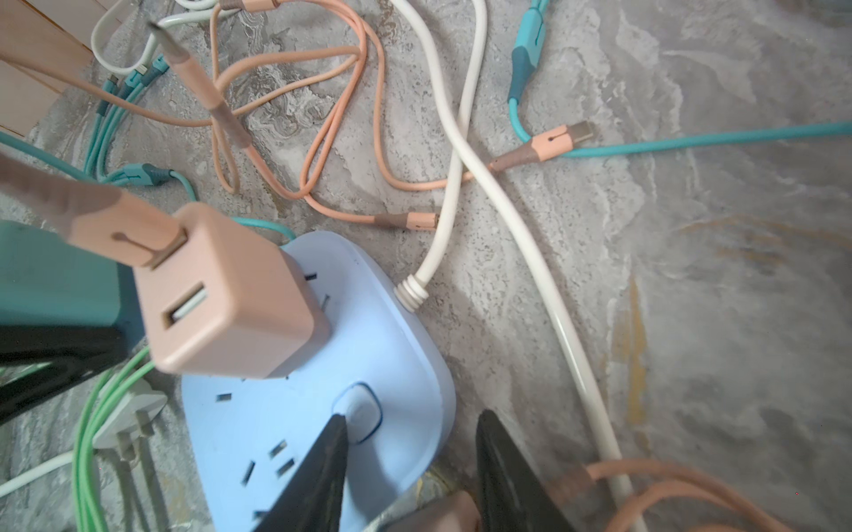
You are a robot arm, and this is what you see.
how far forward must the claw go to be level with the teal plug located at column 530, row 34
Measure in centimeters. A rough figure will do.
10cm.
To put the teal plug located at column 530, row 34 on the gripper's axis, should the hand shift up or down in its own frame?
Up.
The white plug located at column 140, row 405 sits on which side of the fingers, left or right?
Left.
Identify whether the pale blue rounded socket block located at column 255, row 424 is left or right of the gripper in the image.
Left.
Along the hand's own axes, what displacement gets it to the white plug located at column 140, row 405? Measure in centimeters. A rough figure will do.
Left 14cm, down 5cm and forward 5cm.
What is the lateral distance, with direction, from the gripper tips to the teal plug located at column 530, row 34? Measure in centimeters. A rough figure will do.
Right 6cm.
